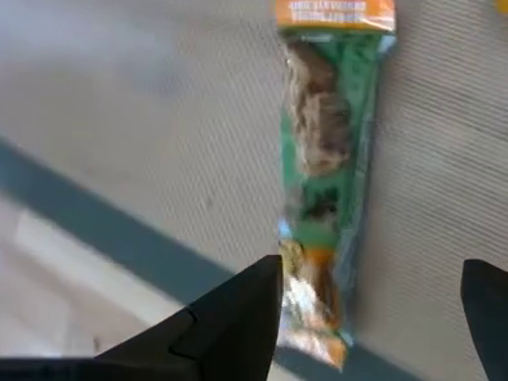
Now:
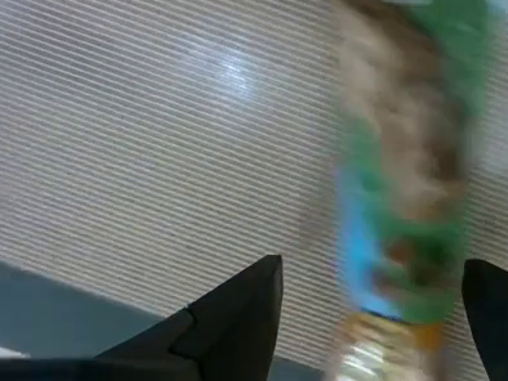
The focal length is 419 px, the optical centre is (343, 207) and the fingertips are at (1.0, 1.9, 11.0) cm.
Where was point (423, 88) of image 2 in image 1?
[324, 94]
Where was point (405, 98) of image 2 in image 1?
[314, 100]
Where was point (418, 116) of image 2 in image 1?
[320, 111]
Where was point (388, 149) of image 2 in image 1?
[302, 131]
